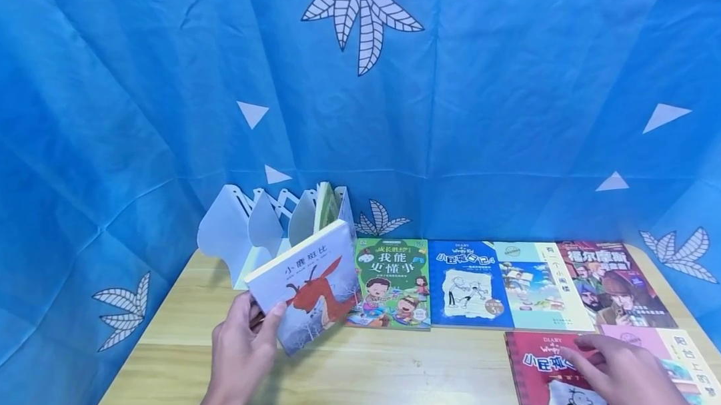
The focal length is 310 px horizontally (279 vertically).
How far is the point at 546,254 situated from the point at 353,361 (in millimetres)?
455

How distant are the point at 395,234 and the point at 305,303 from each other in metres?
0.317

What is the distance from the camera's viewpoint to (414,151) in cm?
52.0

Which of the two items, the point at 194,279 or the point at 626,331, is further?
the point at 194,279

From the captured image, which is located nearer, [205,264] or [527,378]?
[527,378]

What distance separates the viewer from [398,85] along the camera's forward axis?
44.4 centimetres

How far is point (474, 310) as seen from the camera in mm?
575

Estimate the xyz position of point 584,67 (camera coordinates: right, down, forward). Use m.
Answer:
(0.292, -0.196, 0.387)

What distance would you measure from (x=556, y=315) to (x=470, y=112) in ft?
1.408

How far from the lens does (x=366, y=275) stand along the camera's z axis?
660 millimetres

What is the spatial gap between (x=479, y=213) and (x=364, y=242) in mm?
263

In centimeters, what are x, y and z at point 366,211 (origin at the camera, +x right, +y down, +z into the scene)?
(1.4, 2.1, 66.5)

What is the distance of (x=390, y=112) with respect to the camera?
0.479 m

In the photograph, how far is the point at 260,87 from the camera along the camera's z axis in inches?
19.27

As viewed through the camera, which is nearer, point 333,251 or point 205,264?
point 333,251

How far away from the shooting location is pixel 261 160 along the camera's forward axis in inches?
23.71

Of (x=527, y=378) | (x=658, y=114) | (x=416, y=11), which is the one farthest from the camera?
(x=527, y=378)

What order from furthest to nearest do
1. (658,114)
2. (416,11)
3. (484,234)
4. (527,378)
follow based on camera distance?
(484,234)
(527,378)
(658,114)
(416,11)

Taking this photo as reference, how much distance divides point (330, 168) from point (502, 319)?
43.7cm

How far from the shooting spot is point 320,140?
0.540 m

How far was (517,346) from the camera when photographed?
20.41 inches

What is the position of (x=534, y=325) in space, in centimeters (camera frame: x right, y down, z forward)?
(30.6, 24.0, 54.3)

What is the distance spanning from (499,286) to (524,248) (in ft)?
0.403
